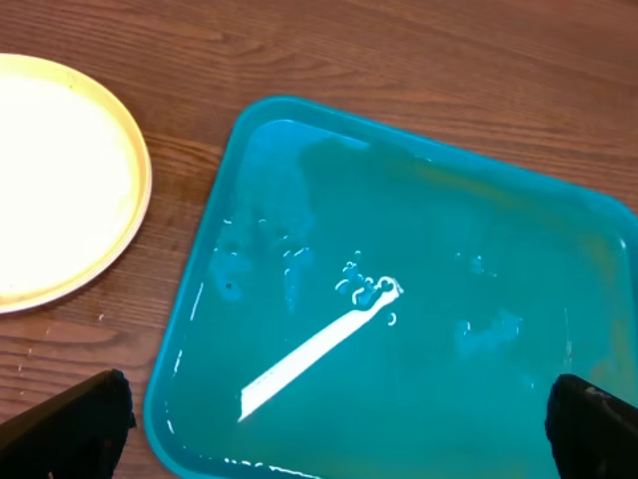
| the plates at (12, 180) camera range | 31.7 centimeters |
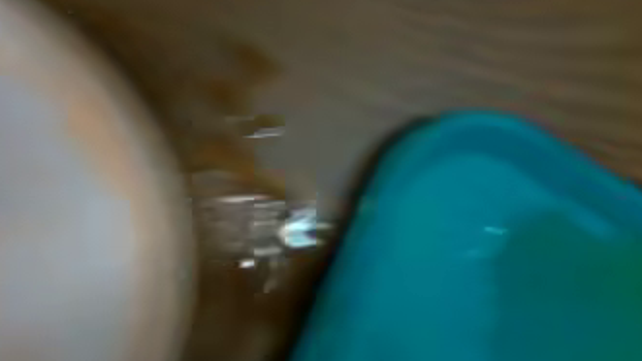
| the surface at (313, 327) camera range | 24.1 centimeters |
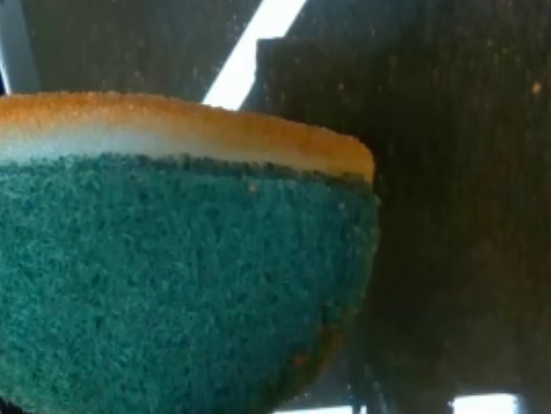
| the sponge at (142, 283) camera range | 8.1 centimeters |
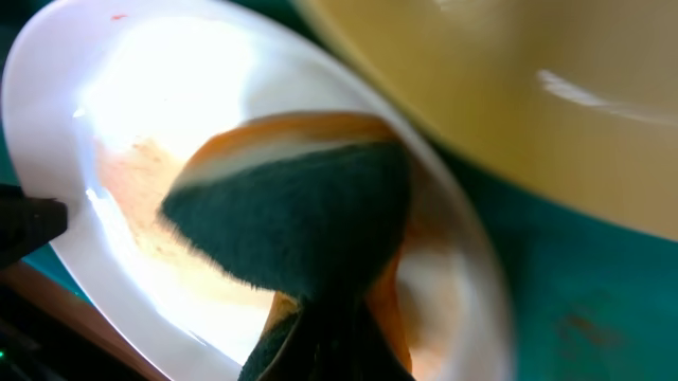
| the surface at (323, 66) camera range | 8.6 centimeters |
